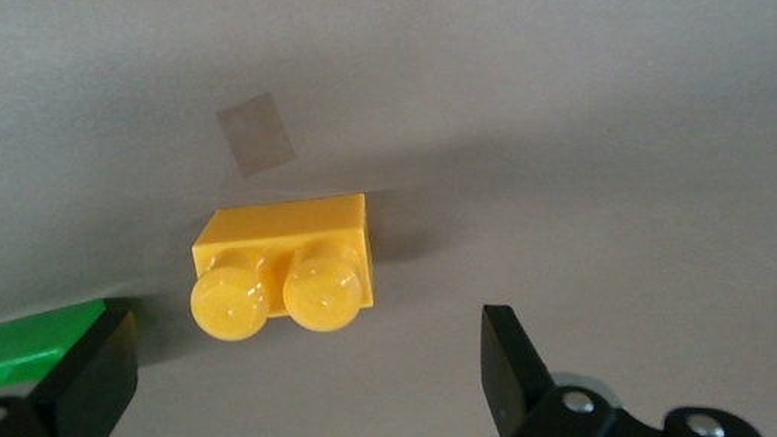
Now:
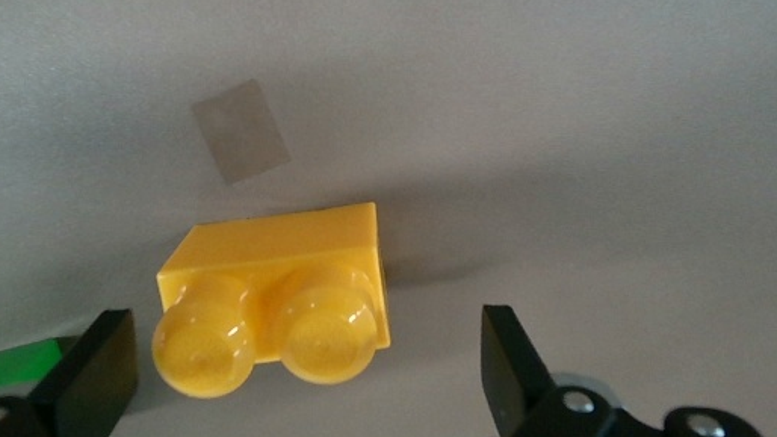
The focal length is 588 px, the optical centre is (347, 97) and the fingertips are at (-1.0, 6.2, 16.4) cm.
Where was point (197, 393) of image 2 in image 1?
[225, 337]
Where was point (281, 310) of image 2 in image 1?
[289, 276]
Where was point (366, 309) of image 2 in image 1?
[354, 276]
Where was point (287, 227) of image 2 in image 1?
[293, 212]
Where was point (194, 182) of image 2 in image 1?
[217, 174]
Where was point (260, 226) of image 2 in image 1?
[271, 211]
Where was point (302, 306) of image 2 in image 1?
[304, 273]
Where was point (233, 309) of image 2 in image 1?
[252, 273]
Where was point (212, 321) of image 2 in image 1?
[236, 282]
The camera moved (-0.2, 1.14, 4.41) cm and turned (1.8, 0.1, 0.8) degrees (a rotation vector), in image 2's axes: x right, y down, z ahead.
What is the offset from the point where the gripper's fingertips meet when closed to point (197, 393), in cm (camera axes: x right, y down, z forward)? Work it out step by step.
In image 1: (225, 337)
Lens distortion: small
Corrected for the turn = (225, 337) rotated by (-1.8, -0.1, -0.8) degrees = (226, 361)
Disparity in y = 361 - 393 = -32 px
Pixels from centre = 361 - 97 = 264 px
Depth = (focal length · move down - pixels from centre · move ahead) / disparity = (588 · 1.14 - 264 · 4.41) / (-32) = (670.32 - 1164.24) / (-32) = -493.92 / (-32) = 15.4 cm
Right of the camera = (x - centre x) · depth / focal length = (197 - 347) · 15.4 / 588 = -3.9 cm
Down from the camera = (y - centre y) · depth / focal length = (393 - 97) · 15.4 / 588 = 7.8 cm
Offset = (right, down, depth) - fingertips = (-3.9, 7.8, 15.4) - (-1.0, 6.2, 16.4) = (-2.9, 1.6, -1.0) cm
Would closing now pinch that exact spot? maybe
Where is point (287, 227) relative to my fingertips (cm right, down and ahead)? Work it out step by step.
In image 1: (293, 212)
Lens distortion: small
Corrected for the turn = (293, 212) rotated by (-1.8, -0.1, -0.8) degrees = (293, 232)
Disparity in x = 293 - 287 = 6 px, too small to triangulate
Estimated depth ≈ 18.5 cm
Right of the camera = (x - centre x) · depth / focal length = (287 - 347) · 18.5 / 588 = -1.9 cm
Down from the camera = (y - centre y) · depth / focal length = (227 - 97) · 18.5 / 588 = 4.1 cm
Offset = (right, down, depth) - fingertips = (-1.9, 4.1, 18.5) - (-1.0, 6.2, 16.4) = (-0.9, -2.1, 2.1) cm
Would closing now pinch that exact spot? no
